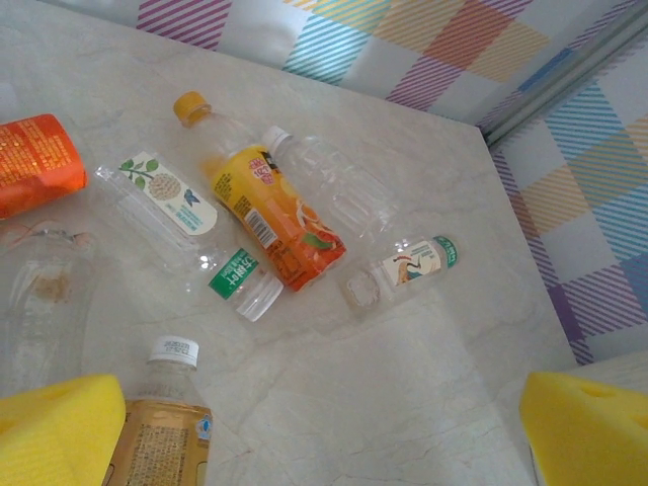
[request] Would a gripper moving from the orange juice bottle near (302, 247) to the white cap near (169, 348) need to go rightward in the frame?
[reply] no
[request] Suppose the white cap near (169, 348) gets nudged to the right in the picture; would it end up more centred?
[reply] yes
